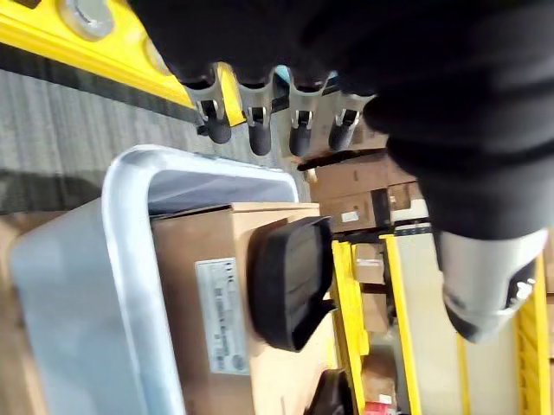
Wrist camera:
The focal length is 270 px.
> Please give distance of pixel (223, 292) from pixel (210, 244). Answer in mm.
about 46 mm
> Where along the depth axis is pixel (366, 119), counting from the camera? Answer in mm.
about 79 mm
> Which would the camera see as farther away: pixel (183, 30) or pixel (210, 244)?
pixel (210, 244)
> If you measured straight from pixel (183, 30) to pixel (508, 174) with a ruler, what would you get? Answer in mm.
about 86 mm
